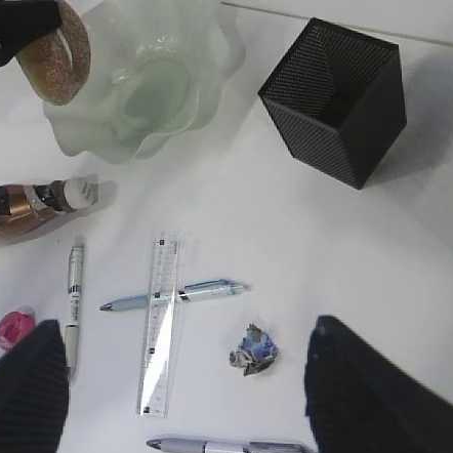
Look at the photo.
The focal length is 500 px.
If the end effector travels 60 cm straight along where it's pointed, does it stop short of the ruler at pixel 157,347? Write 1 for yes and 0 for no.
0
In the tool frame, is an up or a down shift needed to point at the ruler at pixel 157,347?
down
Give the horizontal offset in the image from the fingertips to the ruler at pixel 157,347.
0.7 in left
